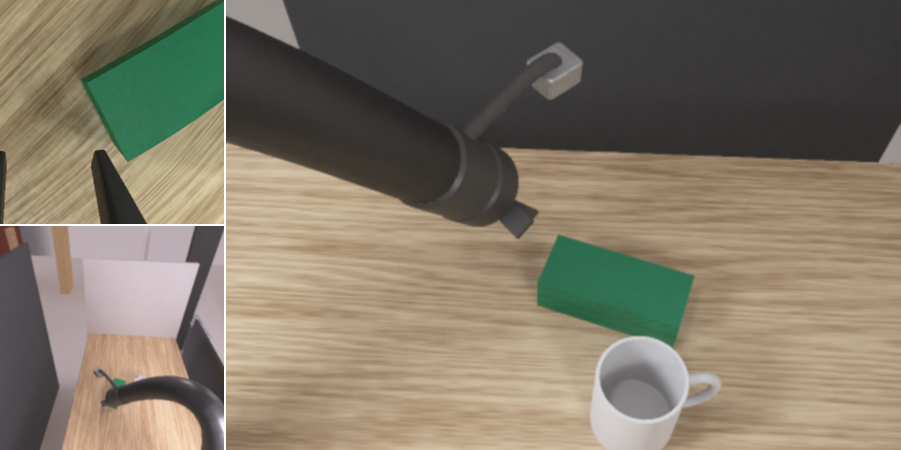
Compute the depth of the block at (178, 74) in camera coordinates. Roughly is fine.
Roughly 8 inches.
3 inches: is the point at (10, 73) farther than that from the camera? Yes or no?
Yes
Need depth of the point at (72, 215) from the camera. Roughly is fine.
The camera is 10 inches from the point at (72, 215).
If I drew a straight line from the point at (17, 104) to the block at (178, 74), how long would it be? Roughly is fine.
I get 5 inches.
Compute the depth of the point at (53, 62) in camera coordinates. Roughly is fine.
Somewhere near 9 inches.
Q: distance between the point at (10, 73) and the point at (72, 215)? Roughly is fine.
I get 5 inches.
